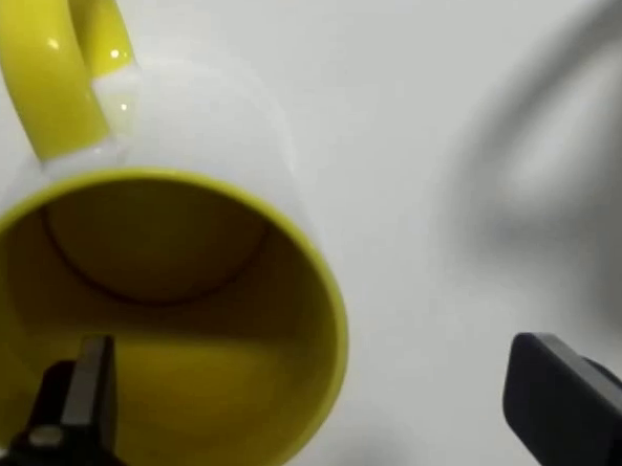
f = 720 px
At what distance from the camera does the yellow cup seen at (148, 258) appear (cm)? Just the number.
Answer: 22.5
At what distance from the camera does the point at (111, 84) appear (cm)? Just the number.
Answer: 19.4
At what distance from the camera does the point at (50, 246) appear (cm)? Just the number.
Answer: 21.5
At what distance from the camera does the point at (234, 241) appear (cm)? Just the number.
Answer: 22.8
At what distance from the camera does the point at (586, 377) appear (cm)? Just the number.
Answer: 14.4
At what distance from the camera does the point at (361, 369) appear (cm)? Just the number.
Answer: 27.0
